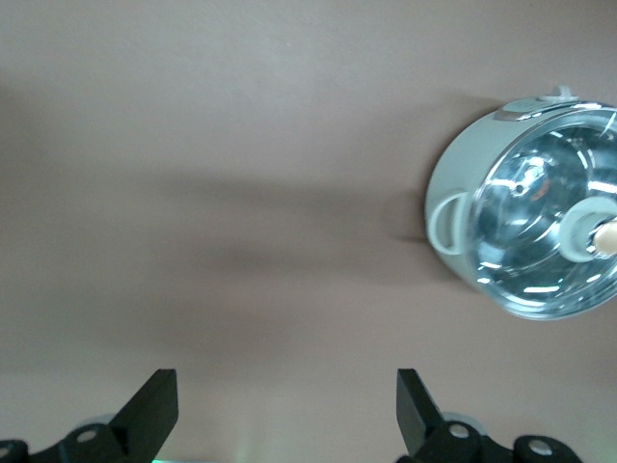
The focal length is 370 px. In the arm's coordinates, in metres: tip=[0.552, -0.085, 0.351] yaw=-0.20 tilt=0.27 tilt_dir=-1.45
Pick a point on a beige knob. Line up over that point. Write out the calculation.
Beige knob: at (603, 240)
Spot straight below the gripper: (279, 192)
Offset right in the image ≈ 0.303 m
Offset up in the image ≈ -0.016 m
Image right, in the arm's axes = (cos(yaw), sin(yaw)) = (cos(-0.20), sin(-0.20)) = (0.980, -0.199)
Image up, in the arm's axes = (-sin(yaw), cos(yaw)) = (0.199, 0.980)
Move = offset right × image right + offset up × image up = 0.303 × (0.980, -0.199) + (-0.016) × (0.199, 0.980) = (0.294, -0.076) m
New position = tip + move = (0.552, -0.085) + (0.294, -0.076) = (0.846, -0.161) m
Distance to move = √(0.294² + (-0.076)²) = 0.304 m
Lined up to begin with (within 0.02 m)? 0.304 ≥ 0.02, so no
